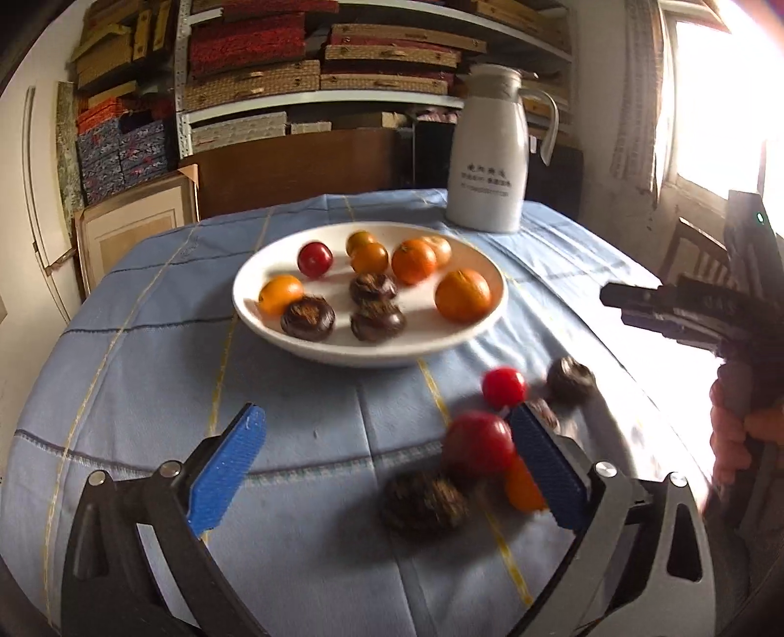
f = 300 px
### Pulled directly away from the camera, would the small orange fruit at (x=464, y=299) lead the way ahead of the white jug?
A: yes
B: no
B

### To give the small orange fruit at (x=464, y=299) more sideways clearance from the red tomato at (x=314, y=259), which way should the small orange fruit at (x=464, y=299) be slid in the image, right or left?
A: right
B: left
A

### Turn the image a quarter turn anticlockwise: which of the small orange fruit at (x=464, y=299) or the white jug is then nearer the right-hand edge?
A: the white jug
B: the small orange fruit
B

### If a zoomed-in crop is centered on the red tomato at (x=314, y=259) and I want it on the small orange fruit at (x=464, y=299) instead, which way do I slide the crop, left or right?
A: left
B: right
B

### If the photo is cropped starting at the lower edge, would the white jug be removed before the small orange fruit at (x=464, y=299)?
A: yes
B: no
B

